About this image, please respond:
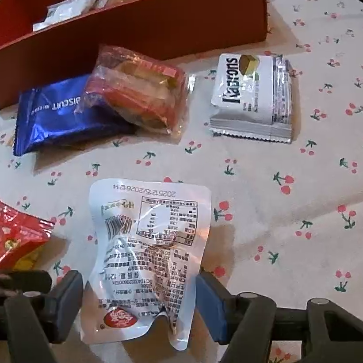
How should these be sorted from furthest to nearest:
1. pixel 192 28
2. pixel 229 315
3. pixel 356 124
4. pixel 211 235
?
pixel 192 28 > pixel 356 124 > pixel 211 235 > pixel 229 315

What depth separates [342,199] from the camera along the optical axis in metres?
0.19

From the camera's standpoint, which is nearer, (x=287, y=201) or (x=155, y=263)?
(x=155, y=263)

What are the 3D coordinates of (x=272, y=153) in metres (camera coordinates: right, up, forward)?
(0.062, 0.020, 0.221)

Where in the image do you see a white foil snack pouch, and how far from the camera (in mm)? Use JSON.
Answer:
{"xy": [147, 262], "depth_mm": 138}

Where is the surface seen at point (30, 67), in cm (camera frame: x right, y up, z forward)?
(-13.7, 10.9, 27.2)

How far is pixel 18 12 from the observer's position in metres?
0.36

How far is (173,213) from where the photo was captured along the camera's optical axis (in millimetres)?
155

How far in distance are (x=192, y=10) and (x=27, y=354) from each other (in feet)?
0.87

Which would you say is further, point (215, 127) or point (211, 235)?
point (215, 127)

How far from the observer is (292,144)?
22.1cm

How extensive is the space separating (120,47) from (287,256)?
198mm

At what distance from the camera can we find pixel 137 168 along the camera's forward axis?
0.768 ft

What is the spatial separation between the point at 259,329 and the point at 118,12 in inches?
9.82

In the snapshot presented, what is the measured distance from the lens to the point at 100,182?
16.3cm

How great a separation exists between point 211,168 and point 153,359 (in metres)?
0.13

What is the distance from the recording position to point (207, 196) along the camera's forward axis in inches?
6.50

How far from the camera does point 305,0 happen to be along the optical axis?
0.32m
